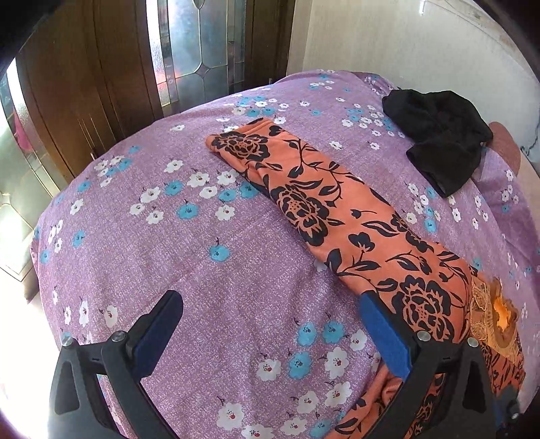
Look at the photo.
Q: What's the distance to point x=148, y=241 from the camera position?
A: Depth: 0.184 m.
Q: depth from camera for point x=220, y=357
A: About 0.139 m.
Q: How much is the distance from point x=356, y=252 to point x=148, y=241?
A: Around 0.200 m, point to point.
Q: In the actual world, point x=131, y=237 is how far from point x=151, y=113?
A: ~0.588 m
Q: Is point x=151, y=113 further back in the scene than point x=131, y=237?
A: Yes.
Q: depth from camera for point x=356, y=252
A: About 0.172 m from the camera.
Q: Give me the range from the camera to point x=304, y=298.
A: Approximately 0.173 m.
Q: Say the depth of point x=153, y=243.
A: 0.184 m from the camera.
